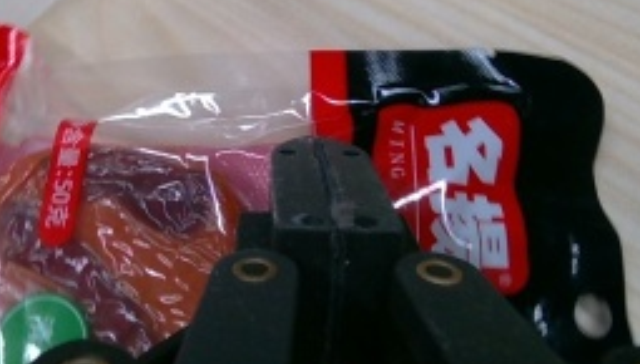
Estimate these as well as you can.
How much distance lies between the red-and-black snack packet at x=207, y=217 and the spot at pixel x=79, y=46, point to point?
7.4 centimeters
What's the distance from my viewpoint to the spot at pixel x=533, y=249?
10.1 centimeters
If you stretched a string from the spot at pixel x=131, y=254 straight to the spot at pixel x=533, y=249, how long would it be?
7.0 centimeters
